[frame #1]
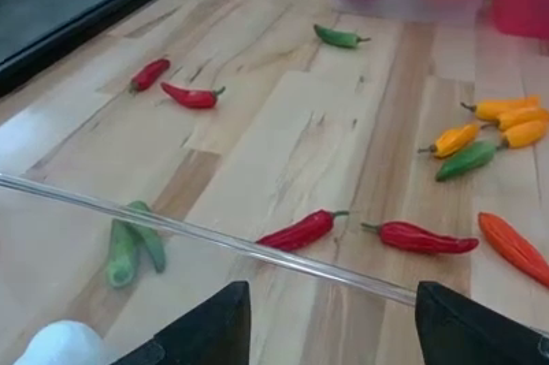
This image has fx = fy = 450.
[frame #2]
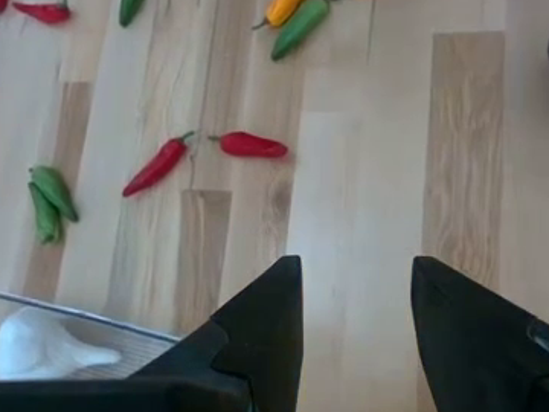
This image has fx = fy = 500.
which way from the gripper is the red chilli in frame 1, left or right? right
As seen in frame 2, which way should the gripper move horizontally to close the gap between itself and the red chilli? left
